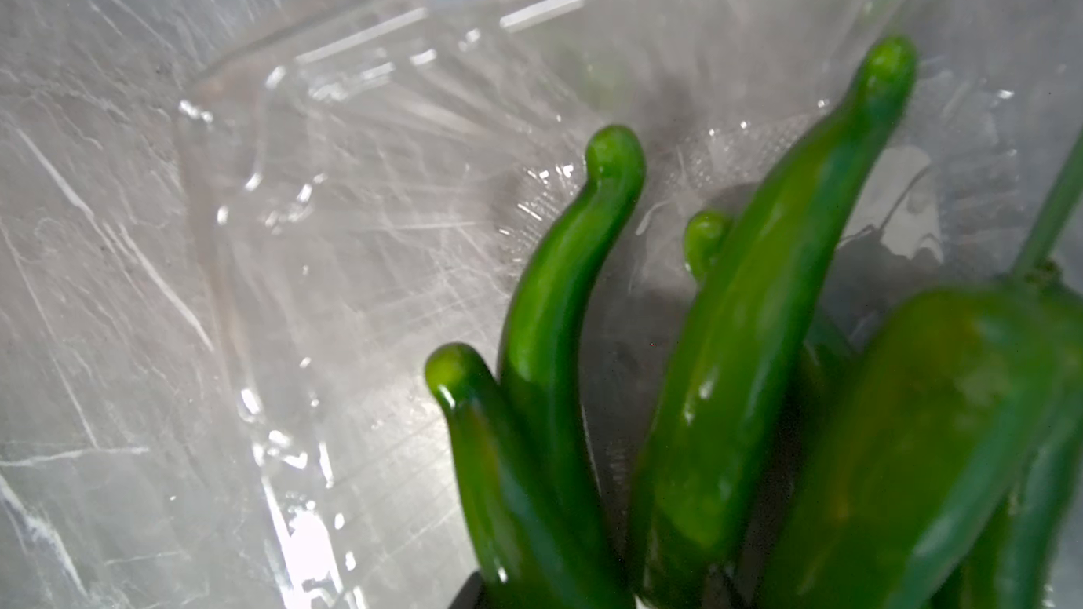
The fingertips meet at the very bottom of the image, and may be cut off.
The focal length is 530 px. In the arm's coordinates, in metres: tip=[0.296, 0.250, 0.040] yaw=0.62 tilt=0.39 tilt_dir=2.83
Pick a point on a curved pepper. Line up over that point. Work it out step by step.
Curved pepper: pixel (537, 347)
Where the gripper would land: (600, 601)
Error right in the image ~ -0.015 m
Error up in the image ~ 0.040 m
Image right, in the arm's axes = (cos(yaw), sin(yaw)) = (cos(0.62), sin(0.62)) = (0.814, 0.581)
Image up, in the arm's axes = (-sin(yaw), cos(yaw)) = (-0.581, 0.814)
Move = error right * image right + error up * image up = -0.015 * (0.814, 0.581) + 0.040 * (-0.581, 0.814) = (-0.035, 0.024) m
Target = tip + move = (0.296, 0.250) + (-0.035, 0.024) = (0.261, 0.274) m
Distance to move = sqrt((-0.035)**2 + 0.024**2) = 0.042 m
Lined up already (within 0.02 m)? 0.042 >= 0.02, so no
